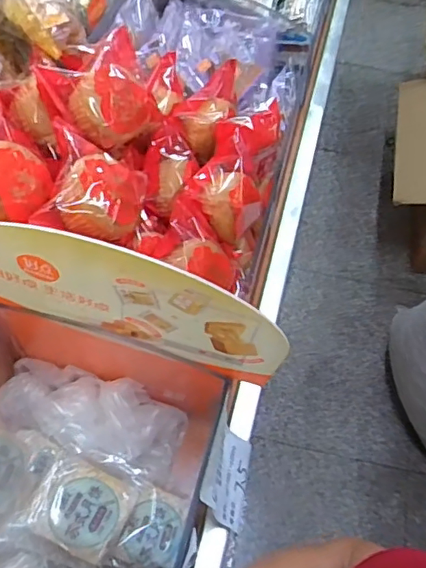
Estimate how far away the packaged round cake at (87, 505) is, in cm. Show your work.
Opposite edges: (36, 489), (121, 532)
Physical size ≈ 8.2 cm
Size in pixels = √((121 − 36)² + (532 − 489)²) = 95 px
Focal length ≈ 520 px
Depth = focal length × physical size / size in pixels = 520 × 8.2 / 95 = 44.9 cm
